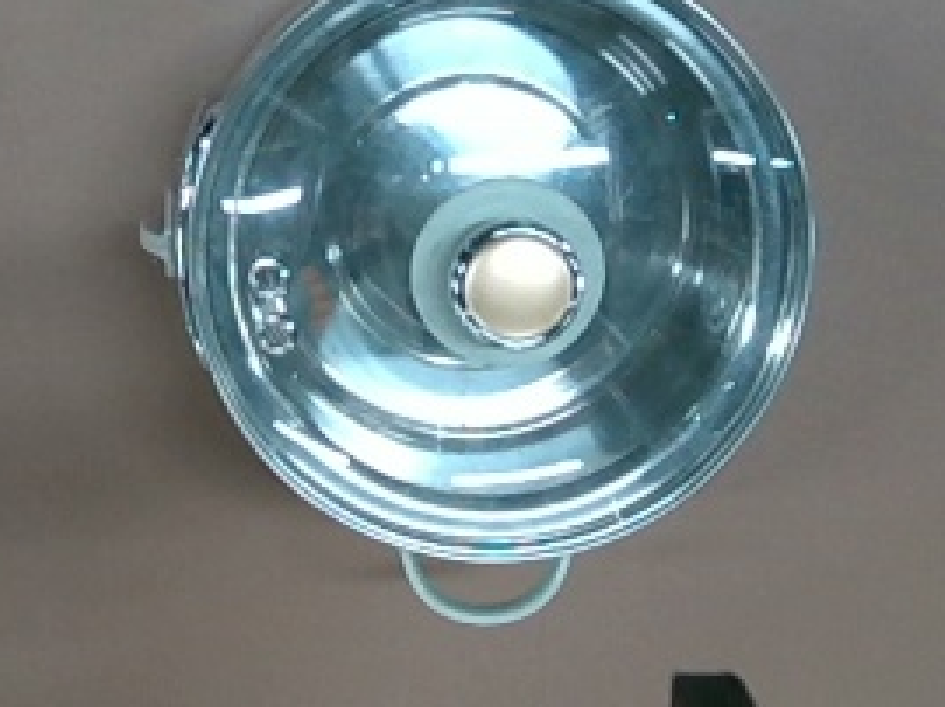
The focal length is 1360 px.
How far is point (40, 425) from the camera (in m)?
0.66
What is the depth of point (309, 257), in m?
0.59
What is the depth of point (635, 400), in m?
0.59
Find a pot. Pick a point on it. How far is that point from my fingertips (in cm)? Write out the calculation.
Where the fingertips would meet: at (272, 701), depth ≈ 16.4 cm
Pot: at (498, 285), depth ≈ 46.6 cm
Forward = object depth − fingertip depth = 46.6 − 16.4 = 30.2 cm
Right of the fingertips ≈ 5.8 cm
Down from the fingertips ≈ -3.3 cm
Total distance = √(forward² + right² + down²) = √(30.2² + 5.8² + (-3.3)²) = 30.9 cm
